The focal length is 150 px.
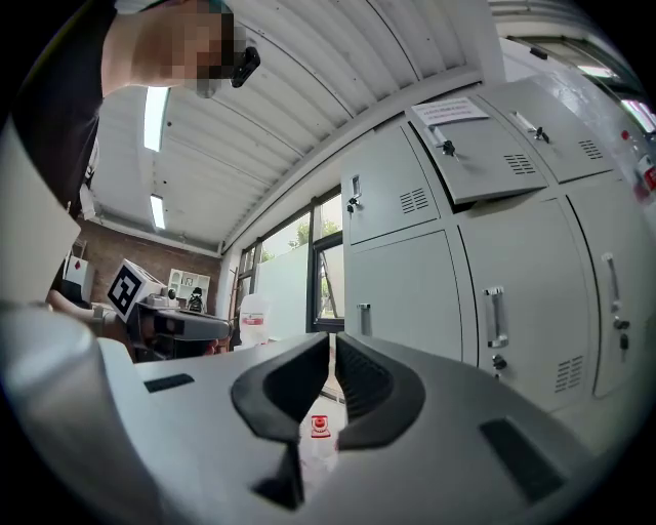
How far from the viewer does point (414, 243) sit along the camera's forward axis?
347 millimetres

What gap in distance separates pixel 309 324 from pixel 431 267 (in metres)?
1.454

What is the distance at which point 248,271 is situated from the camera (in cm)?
319.9

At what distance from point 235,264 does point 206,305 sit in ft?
4.985

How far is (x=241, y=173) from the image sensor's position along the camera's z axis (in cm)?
184.0

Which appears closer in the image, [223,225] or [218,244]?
[223,225]

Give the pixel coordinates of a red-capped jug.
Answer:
[320, 426]

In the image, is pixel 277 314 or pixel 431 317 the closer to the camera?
pixel 431 317

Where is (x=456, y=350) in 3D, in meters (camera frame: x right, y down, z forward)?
(0.247, 0.180, 0.230)

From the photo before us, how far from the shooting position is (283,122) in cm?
125.6

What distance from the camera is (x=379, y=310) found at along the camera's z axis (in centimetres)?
36.7

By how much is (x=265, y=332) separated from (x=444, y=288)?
134.5 cm

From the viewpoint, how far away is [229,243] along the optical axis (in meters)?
3.657

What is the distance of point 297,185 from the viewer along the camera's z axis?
6.082 feet

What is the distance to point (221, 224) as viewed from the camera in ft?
9.909

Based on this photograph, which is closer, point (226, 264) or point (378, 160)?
point (378, 160)

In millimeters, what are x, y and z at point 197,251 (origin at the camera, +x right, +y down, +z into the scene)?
(-3796, -205, 3575)

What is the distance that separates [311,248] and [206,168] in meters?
1.899
